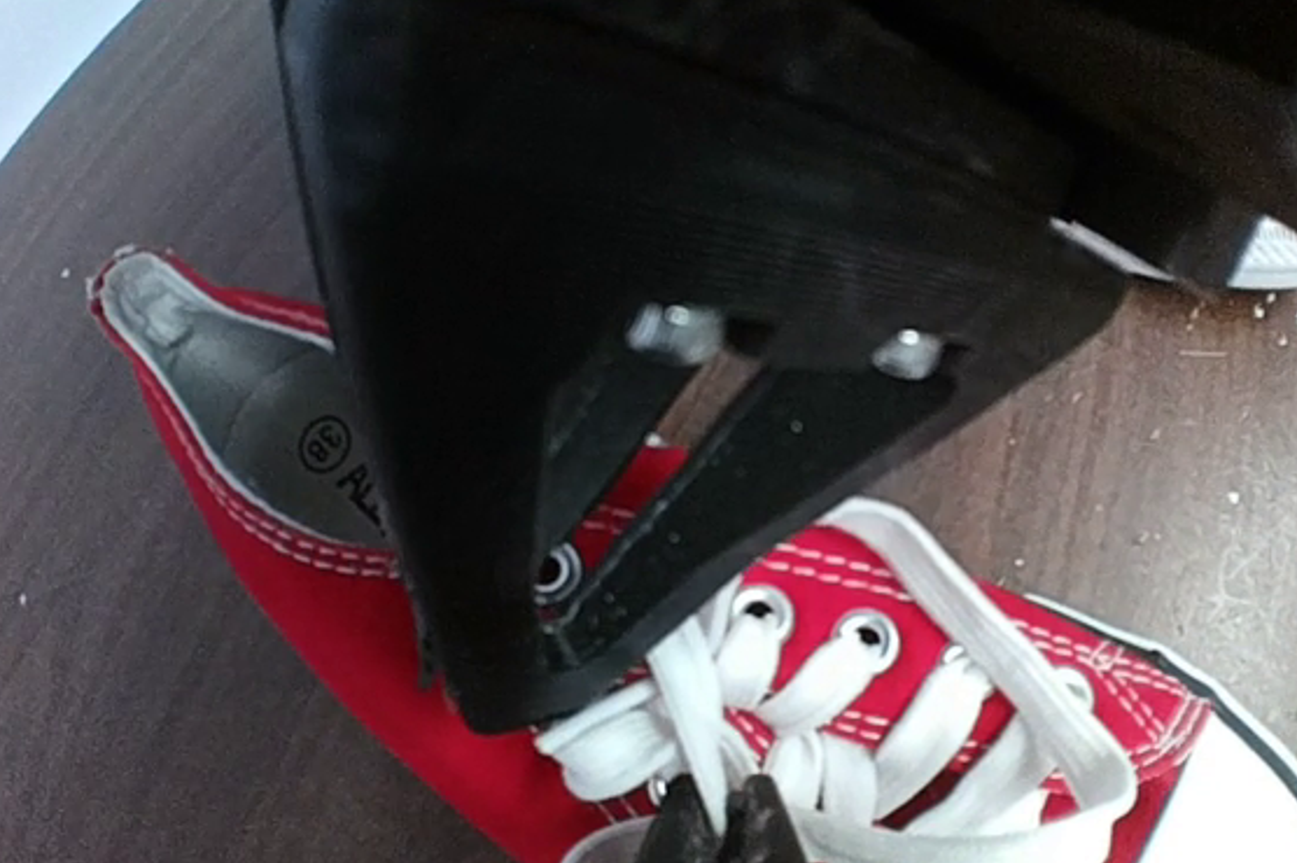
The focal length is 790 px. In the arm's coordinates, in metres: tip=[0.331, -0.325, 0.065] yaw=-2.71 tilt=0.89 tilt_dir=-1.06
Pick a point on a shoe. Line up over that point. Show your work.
Shoe: at (1001, 766)
Going straight down, the gripper lands at: (748, 795)
Gap right in the picture ~ 0.038 m
Gap up in the picture ~ 0.004 m
Picture right, in the arm's axes = (cos(yaw), sin(yaw)) = (cos(-2.71), sin(-2.71)) = (-0.908, -0.418)
Picture up, in the arm's axes = (-sin(yaw), cos(yaw)) = (0.418, -0.908)
Move = gap right * picture right + gap up * picture up = 0.038 * (-0.908, -0.418) + 0.004 * (0.418, -0.908) = (-0.033, -0.020) m
Target = tip + move = (0.331, -0.325) + (-0.033, -0.020) = (0.298, -0.345) m
Length of the move = sqrt((-0.033)**2 + (-0.020)**2) = 0.039 m
Already lined up (within 0.02 m)? 0.039 >= 0.02, so no
